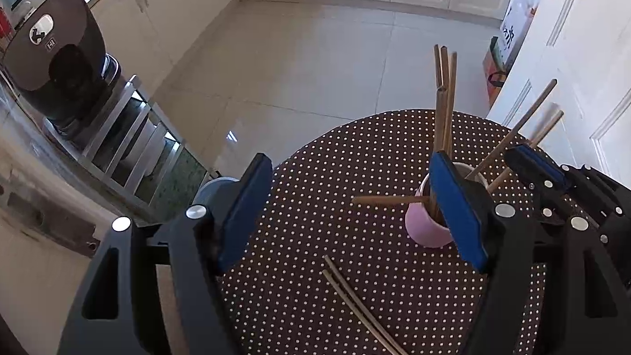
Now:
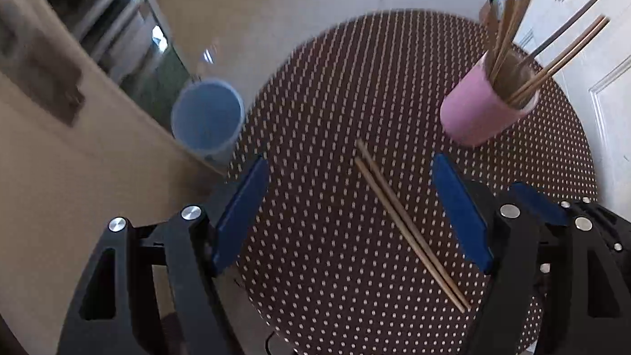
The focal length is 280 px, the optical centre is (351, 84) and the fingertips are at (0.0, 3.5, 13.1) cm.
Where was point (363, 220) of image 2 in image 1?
[342, 321]
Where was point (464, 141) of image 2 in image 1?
[429, 246]
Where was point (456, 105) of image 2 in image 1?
[412, 221]
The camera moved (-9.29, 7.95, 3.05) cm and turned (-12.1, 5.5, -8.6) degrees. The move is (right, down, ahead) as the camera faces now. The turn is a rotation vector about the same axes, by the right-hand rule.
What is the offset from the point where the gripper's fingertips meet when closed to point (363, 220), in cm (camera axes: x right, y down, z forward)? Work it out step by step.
Same point in image 1: (342, 321)
Lens distortion: too large to triangulate
Depth by eye ≈ 27.5 cm
Right of the camera ≈ 1.3 cm
Down from the camera ≈ 14.6 cm
From the fingertips = (right, down, depth) - fingertips = (1.3, 14.6, 27.5) - (0.0, 3.5, 13.1) = (1.3, 11.1, 14.4) cm
Would closing now pinch that exact spot? no
